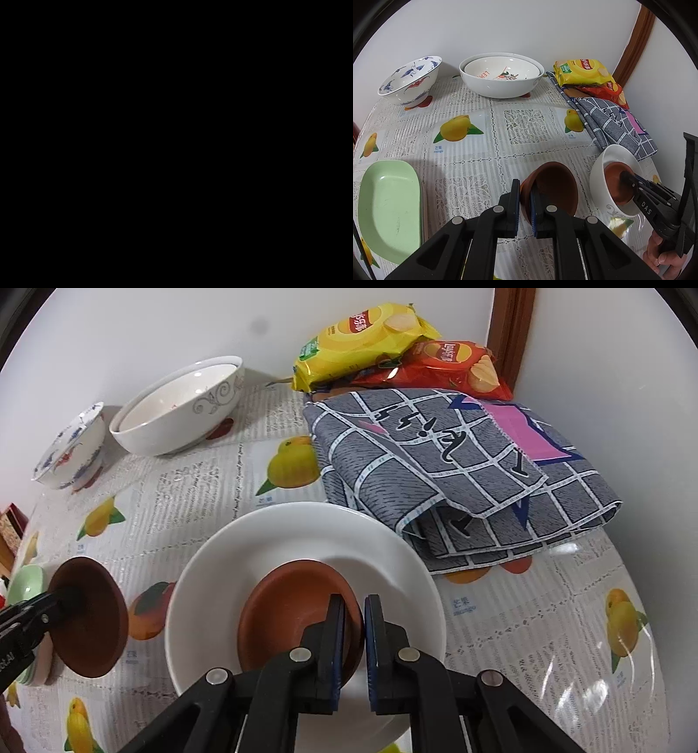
**Question:** what depth is the brown bowl near column 553, row 189 at
[A] 9.4 centimeters
[B] 18.5 centimeters
[C] 13.1 centimeters
**Answer:** [C]

**Question:** please estimate depth for pixel column 617, row 148
[A] 26.5 centimeters
[B] 18.7 centimeters
[C] 37.6 centimeters
[D] 53.4 centimeters
**Answer:** [B]

**Question:** Depth to pixel column 521, row 150, please.
[A] 43.9 centimeters
[B] 21.6 centimeters
**Answer:** [B]

